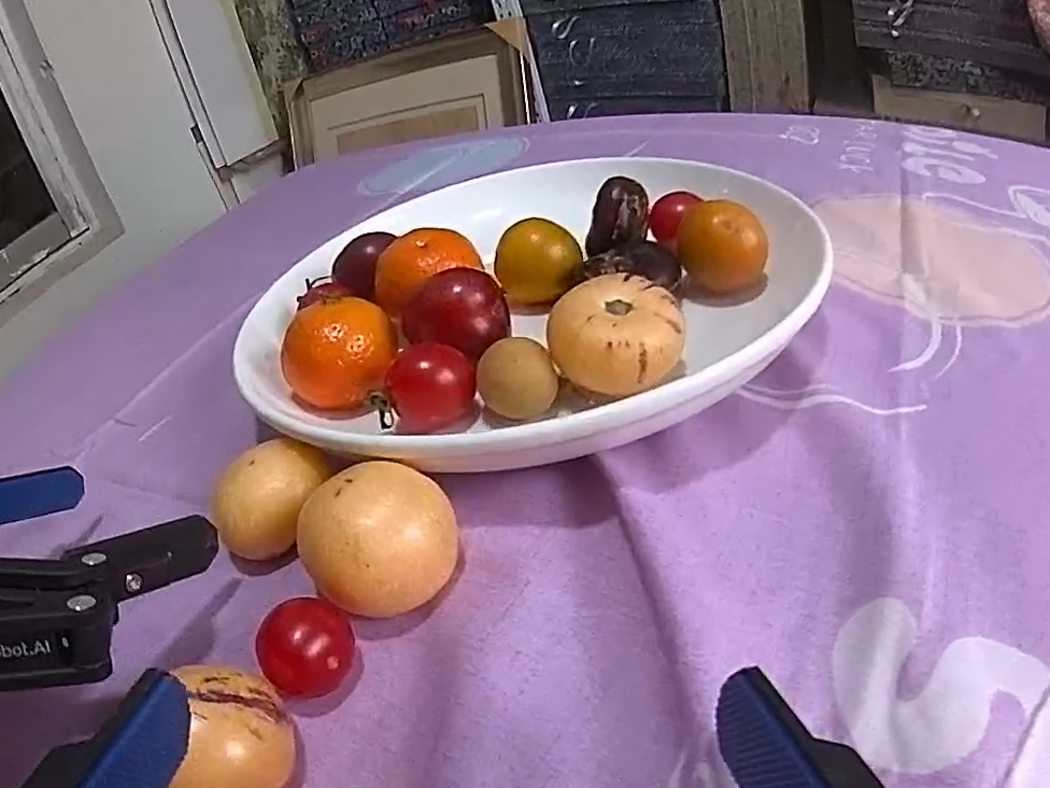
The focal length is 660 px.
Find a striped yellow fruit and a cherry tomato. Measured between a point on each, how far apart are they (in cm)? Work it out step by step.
Striped yellow fruit: at (231, 760), depth ≈ 13.7 cm
Cherry tomato: at (303, 647), depth ≈ 16.6 cm
Difference across the image ≈ 2.4 cm
Depth difference = 16.6 - 13.7 = 2.9 cm
Straight-line distance = √(difference across the image² + depth difference²) = √(2.4² + 2.9²) = 3.8 cm
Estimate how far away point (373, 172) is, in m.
0.605
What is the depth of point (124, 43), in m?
1.097
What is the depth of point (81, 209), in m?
1.241
